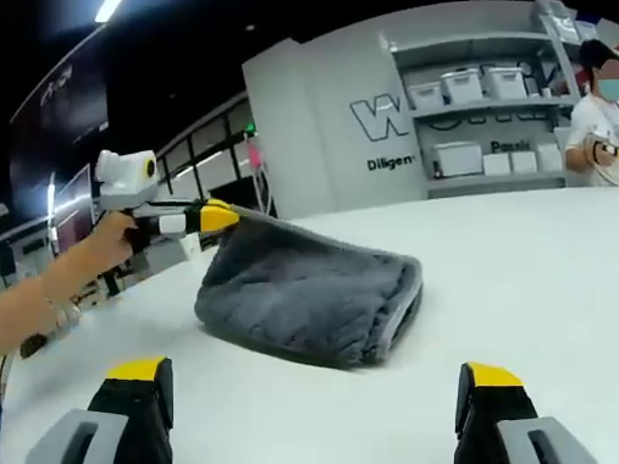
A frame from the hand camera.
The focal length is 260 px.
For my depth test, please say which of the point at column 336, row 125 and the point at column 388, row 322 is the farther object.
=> the point at column 336, row 125
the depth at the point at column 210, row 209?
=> about 0.288 meters
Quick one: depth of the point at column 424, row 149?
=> about 2.269 meters
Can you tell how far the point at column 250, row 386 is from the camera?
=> about 0.194 meters
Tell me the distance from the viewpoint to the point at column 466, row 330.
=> about 0.191 meters
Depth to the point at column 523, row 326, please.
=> about 0.161 meters
